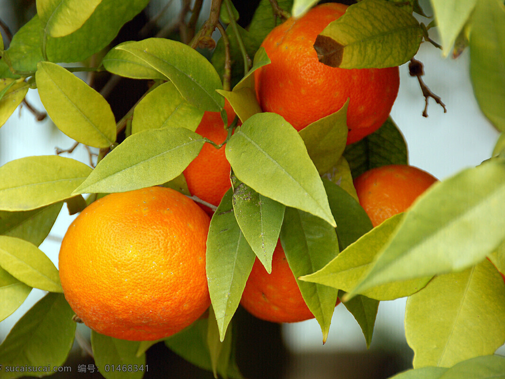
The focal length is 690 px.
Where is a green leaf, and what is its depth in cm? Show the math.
Pixel: (226, 263)
Edges: (223, 339), (226, 191)
Size in pixels = sqrt((226 - 223)^2 + (339 - 191)^2) = 148 px
Actual size ≈ 6.7 cm
Depth = focal length * actual size / size in pixels = 690 * 6.7 / 148 = 31.2 cm
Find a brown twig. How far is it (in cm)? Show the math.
Pixel: (425, 89)
Edges: (411, 59), (444, 113)
Size in pixels = sqrt((444 - 411)^2 + (113 - 59)^2) = 63 px
Actual size ≈ 3.5 cm
Depth = focal length * actual size / size in pixels = 690 * 3.5 / 63 = 38.3 cm
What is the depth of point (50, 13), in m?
0.343
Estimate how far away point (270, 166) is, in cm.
28.1
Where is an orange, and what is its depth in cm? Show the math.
Pixel: (137, 264)
Edges: (91, 328), (184, 196)
Size in pixels = sqrt((184 - 91)^2 + (328 - 196)^2) = 161 px
Actual size ≈ 7.6 cm
Depth = focal length * actual size / size in pixels = 690 * 7.6 / 161 = 32.6 cm
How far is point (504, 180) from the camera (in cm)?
21.8
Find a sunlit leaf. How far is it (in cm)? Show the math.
Pixel: (144, 160)
Edges: (73, 192), (202, 137)
Size in pixels = sqrt((202 - 73)^2 + (192 - 137)^2) = 140 px
Actual size ≈ 6.0 cm
Depth = focal length * actual size / size in pixels = 690 * 6.0 / 140 = 29.6 cm
